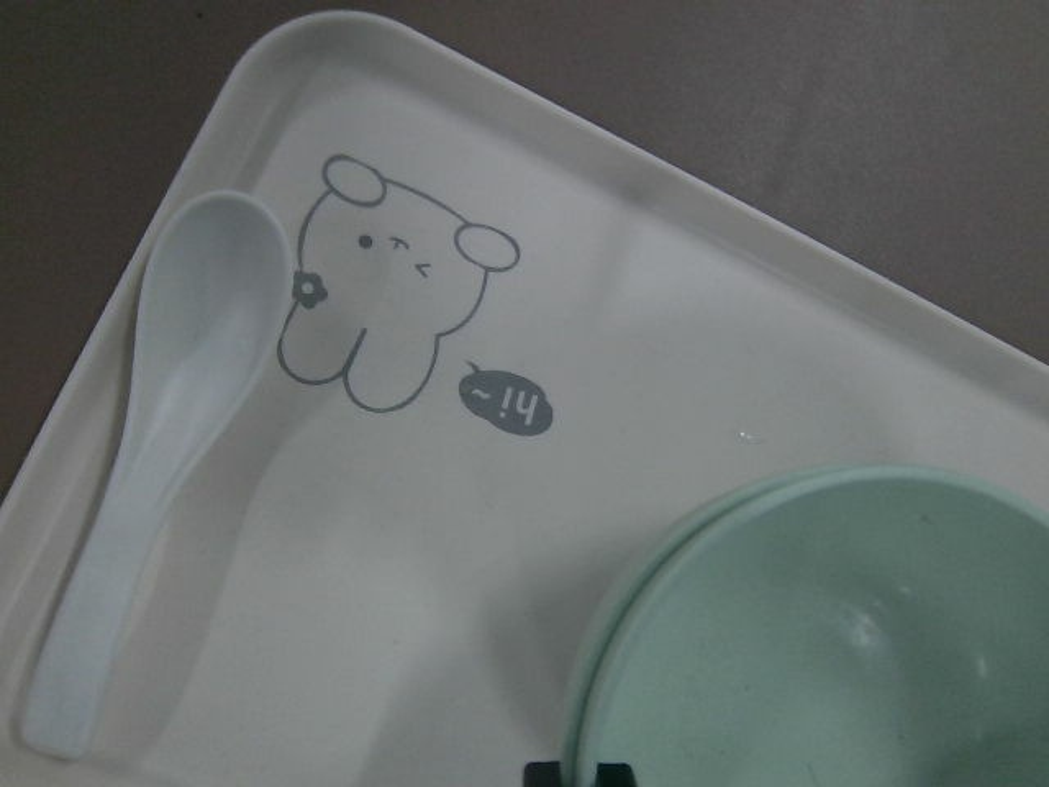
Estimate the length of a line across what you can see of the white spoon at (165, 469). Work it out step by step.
Actual size ≈ 14.4 cm
Opposite edges: (90, 743), (242, 193)
Size in pixels = √((242 - 90)² + (743 - 193)²) = 571 px
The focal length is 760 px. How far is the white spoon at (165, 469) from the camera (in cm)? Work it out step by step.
Distance = focal length · actual size / size in pixels = 760 · 14.4 / 571 = 19.2 cm
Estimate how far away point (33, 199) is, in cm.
19.9
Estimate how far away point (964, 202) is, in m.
0.24
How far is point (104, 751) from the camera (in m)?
0.19
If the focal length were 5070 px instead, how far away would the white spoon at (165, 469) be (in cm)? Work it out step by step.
Distance = focal length · actual size / size in pixels = 5070 · 14.4 / 571 = 127.9 cm
